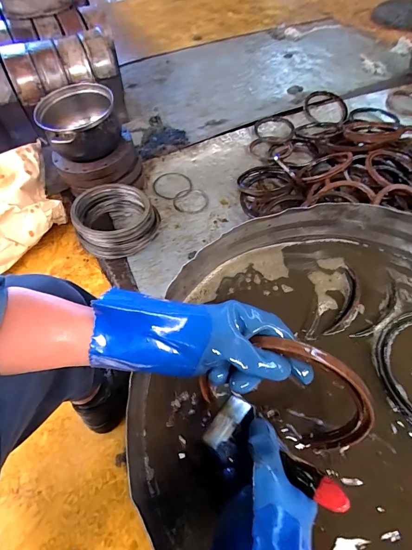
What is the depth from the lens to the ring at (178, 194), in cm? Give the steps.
Edge pixels: (152, 186), (193, 186)
Physical size across the line of sight ~ 14.4 cm
Size in the image = 193 - 152 = 41 px
Focal length ~ 330 px
Depth = focal length * physical size / size in the image = 330 * 14.4 / 41 = 115.9 cm
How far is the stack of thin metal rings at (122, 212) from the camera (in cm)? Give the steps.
Edge pixels: (70, 220), (160, 220)
Physical size across the line of sight ~ 26.5 cm
Size in the image = 160 - 70 = 90 px
Depth = focal length * physical size / size in the image = 330 * 26.5 / 90 = 97.2 cm
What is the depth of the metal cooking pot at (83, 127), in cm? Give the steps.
Edge pixels: (34, 122), (119, 122)
Physical size across the line of sight ~ 25.9 cm
Size in the image = 119 - 34 = 85 px
Depth = focal length * physical size / size in the image = 330 * 25.9 / 85 = 100.6 cm
